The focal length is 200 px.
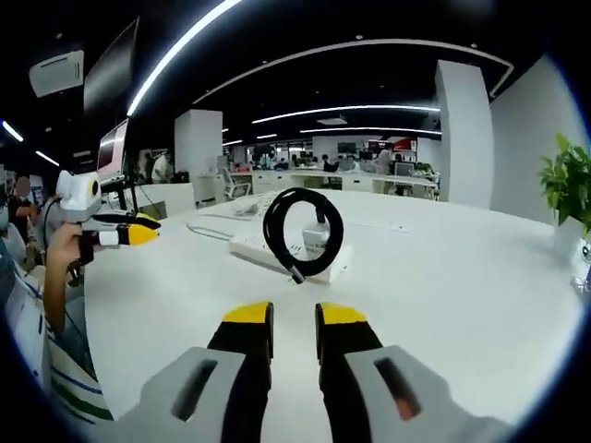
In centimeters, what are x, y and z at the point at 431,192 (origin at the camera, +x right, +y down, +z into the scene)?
(196.6, -39.5, 227.9)

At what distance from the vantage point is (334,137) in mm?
5154

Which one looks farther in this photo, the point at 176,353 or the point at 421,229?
the point at 421,229

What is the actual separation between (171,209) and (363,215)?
1.974m

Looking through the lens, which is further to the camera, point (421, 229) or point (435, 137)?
point (435, 137)

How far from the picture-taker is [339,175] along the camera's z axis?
2463 millimetres

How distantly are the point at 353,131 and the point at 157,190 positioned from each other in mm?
5056

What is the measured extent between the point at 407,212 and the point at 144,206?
2.157 meters

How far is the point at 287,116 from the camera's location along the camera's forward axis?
4853mm

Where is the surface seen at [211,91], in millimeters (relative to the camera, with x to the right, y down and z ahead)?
(-1807, -2772, 3264)

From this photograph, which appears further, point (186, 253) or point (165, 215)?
point (165, 215)

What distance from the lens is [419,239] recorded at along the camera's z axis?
367 millimetres

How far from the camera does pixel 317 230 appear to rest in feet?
0.779

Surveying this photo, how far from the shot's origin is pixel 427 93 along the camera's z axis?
2.643 meters

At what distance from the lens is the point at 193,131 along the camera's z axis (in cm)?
390.3

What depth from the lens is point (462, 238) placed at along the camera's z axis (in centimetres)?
34.3

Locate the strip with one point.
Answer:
(268,251)

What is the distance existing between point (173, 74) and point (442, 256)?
13.476 ft
